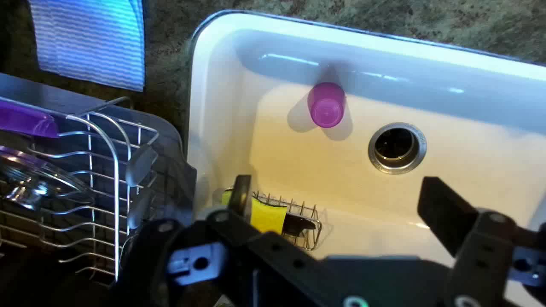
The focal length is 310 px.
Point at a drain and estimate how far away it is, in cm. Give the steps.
Pixel: (397, 147)
Edges: (368, 148), (425, 148)
Apparent size = 425 - 368 = 57 px
Real size ≈ 11.1 cm
Depth = focal length · real size / apparent size = 310 · 11.1 / 57 = 60.4 cm
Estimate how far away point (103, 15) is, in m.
0.399
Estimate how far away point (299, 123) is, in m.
0.648
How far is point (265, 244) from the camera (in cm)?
9.2
